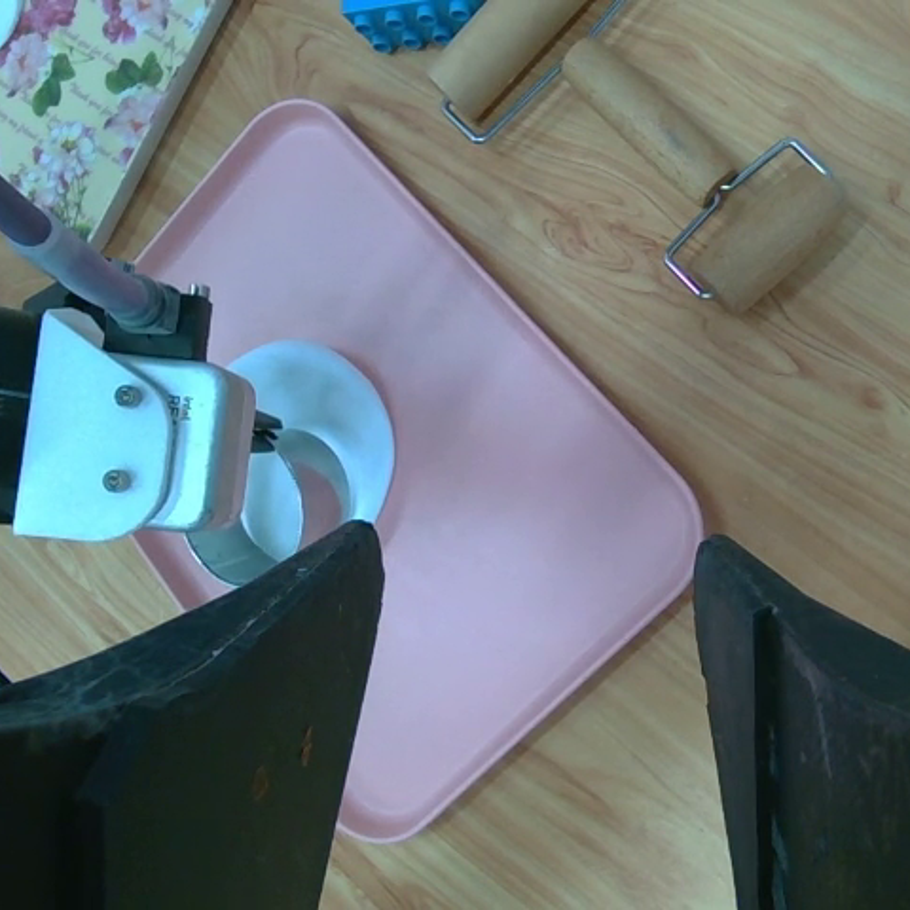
[INFO] forward reach from the jaw tips to the wooden roller at (x=459, y=80): 0.268 m
[INFO] L/R offset from the fingertips to the wooden roller at (x=459, y=80): Left 0.042 m
[INFO] the pink tray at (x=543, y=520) distance (gripper tips): 0.208 m
